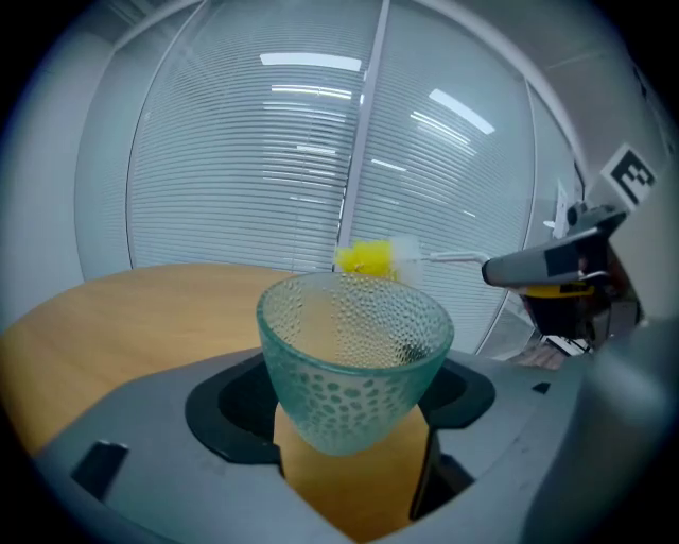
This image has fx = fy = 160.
I want to know how far the spot at (353, 223) is from the camera. Answer in centimetres. Return JSON.
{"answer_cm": 52.8}
What distance is the spot at (378, 143) from the camera at (centimetres)? Return JSON.
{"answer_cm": 44.2}
please estimate depth for the spot at (285, 198)
Answer in centimetres. Return JSON.
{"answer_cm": 47.9}
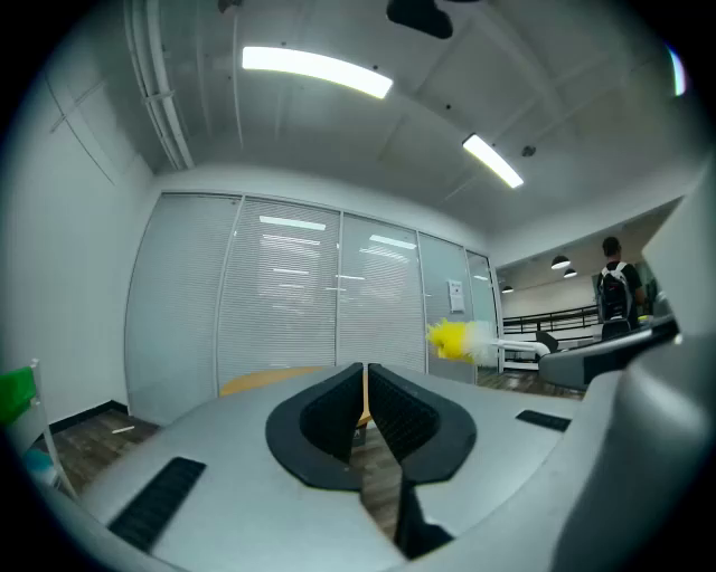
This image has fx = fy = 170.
I want to know how far the spot at (228, 230) is from the camera. Answer in centimetres. Return JSON.
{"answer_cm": 127.7}
What distance is the spot at (233, 155) from the camera at (centimetres)? Return JSON.
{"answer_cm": 138.8}
please estimate depth for the spot at (303, 317)
Answer in centimetres. Return JSON.
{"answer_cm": 140.4}
